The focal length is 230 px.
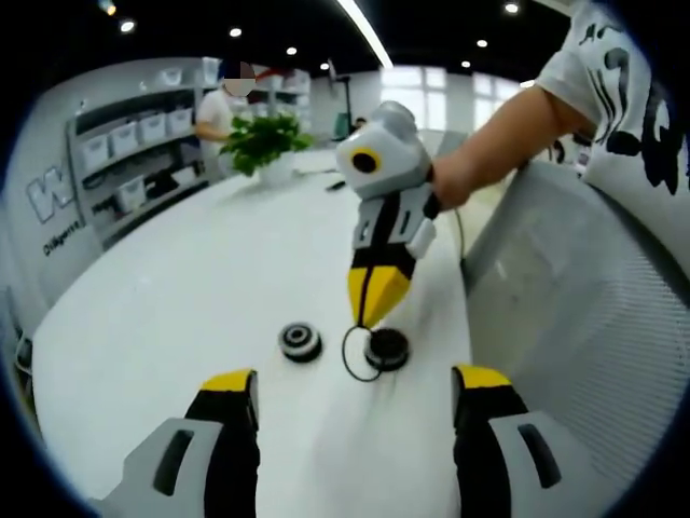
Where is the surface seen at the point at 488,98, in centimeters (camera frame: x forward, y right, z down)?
(299.3, 272.3, -327.1)

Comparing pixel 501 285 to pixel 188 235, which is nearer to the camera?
pixel 501 285

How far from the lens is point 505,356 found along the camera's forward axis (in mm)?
190

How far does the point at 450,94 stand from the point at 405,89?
889 mm

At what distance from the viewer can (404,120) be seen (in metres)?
0.163

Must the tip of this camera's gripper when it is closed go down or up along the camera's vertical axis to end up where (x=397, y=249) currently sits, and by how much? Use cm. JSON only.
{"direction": "up", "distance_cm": 7.0}

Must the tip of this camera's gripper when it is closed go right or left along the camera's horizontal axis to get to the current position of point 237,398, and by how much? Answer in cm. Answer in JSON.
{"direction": "left", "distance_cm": 4.9}

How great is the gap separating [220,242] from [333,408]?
0.431m

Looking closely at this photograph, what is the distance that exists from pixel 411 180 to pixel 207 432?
8.40 inches

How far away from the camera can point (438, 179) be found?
0.208 meters

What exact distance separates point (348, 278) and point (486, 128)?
0.254m

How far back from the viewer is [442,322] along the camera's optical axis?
0.784 feet

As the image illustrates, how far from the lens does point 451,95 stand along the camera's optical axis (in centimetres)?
324.7

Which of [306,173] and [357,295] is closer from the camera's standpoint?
[357,295]

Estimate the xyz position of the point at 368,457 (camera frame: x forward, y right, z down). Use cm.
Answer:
(12.8, 1.3, 14.6)

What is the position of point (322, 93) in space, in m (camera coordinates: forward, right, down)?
(3.659, -0.562, -3.463)

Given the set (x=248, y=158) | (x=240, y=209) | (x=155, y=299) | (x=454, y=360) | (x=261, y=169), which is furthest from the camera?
(x=261, y=169)

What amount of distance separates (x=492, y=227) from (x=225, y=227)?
0.578 m

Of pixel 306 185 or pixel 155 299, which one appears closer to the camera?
pixel 155 299

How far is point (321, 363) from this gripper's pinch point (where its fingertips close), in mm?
103

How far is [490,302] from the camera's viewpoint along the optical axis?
25.7 cm

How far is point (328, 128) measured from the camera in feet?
13.132

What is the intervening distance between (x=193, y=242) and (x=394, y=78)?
4871 millimetres

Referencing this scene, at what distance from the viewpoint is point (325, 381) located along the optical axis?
0.621 ft

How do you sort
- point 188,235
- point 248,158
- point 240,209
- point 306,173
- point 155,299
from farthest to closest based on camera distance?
point 306,173 > point 248,158 > point 240,209 > point 188,235 > point 155,299

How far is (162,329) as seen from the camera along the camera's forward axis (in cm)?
23.6

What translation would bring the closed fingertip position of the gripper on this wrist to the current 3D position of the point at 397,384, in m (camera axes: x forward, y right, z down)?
(0.067, 0.038, 0.049)
